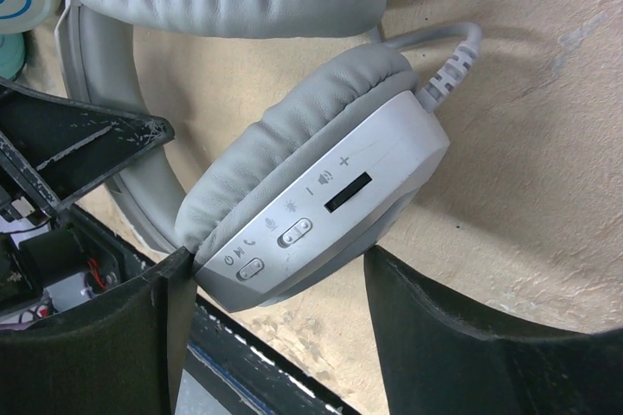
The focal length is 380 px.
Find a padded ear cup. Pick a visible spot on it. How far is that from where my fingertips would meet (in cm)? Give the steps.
Where the fingertips would meet: pixel (282, 252), depth ≈ 15.0 cm
Padded ear cup: pixel (324, 108), depth ≈ 10.9 cm
Ahead = object depth - fingertip depth = 10.9 - 15.0 = -4.1 cm
Right of the fingertips ≈ 1.3 cm
Down from the fingertips ≈ -4.6 cm
Total distance = sqrt(ahead^2 + right^2 + down^2) = sqrt((-4.1)^2 + 1.3^2 + (-4.6)^2) = 6.3 cm
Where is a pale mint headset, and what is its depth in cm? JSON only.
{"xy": [196, 220], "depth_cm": 12.4}
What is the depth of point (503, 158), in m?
0.142
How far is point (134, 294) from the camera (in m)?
0.093
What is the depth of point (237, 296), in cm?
12.7
